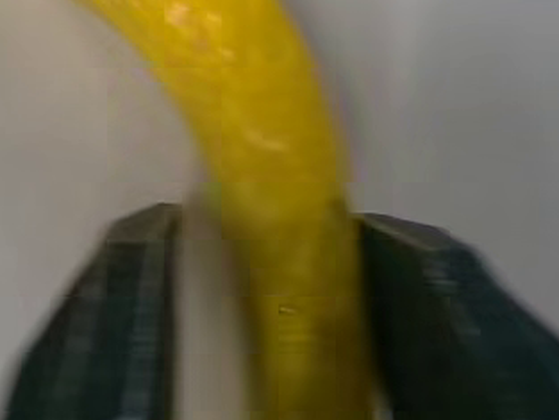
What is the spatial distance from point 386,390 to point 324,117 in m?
0.04

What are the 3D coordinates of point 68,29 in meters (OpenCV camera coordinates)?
(-0.034, -0.029, 0.108)

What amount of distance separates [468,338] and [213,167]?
1.47 inches

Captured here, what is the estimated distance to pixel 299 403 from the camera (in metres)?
0.09

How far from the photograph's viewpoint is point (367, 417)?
92 millimetres

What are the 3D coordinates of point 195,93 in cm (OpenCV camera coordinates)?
(-1.1, -1.4, 8.6)

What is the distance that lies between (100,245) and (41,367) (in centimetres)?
2.0

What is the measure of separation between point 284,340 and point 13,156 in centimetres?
5.0

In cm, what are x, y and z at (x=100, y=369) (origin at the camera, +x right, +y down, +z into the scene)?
(-1.7, 1.5, 6.5)

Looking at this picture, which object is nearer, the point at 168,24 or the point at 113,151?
the point at 168,24

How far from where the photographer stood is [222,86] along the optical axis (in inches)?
3.33

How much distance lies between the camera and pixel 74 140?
0.11 metres

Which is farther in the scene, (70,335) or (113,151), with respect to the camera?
(113,151)

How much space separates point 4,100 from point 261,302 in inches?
2.05

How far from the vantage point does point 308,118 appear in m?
0.09

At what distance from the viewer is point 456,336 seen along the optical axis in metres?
0.07

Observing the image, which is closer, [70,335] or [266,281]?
[70,335]

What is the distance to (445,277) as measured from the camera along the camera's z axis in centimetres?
7.9

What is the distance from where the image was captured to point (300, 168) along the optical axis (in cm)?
8.7

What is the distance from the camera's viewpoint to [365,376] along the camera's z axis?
9.2 cm
